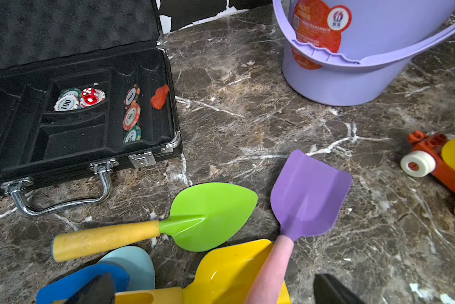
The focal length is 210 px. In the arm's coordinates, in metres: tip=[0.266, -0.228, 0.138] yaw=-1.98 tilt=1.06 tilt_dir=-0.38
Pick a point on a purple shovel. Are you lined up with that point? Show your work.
Purple shovel: pixel (309, 194)
Spot straight below the gripper: (218, 299)
Error right in the image ≈ 0.106 m
Error up in the image ≈ 0.096 m
Image right, in the arm's axes = (cos(yaw), sin(yaw)) = (cos(-1.98), sin(-1.98)) = (-0.398, -0.917)
Image up, in the arm's axes = (-sin(yaw), cos(yaw)) = (0.917, -0.398)
Move = error right * image right + error up * image up = 0.106 * (-0.398, -0.917) + 0.096 * (0.917, -0.398) = (0.046, -0.135) m
New position = tip + move = (0.266, -0.228) + (0.046, -0.135) = (0.312, -0.363) m
Length of the move = sqrt(0.046^2 + (-0.135)^2) = 0.143 m
Lined up (within 0.02 m)? 0.143 >= 0.02, so no
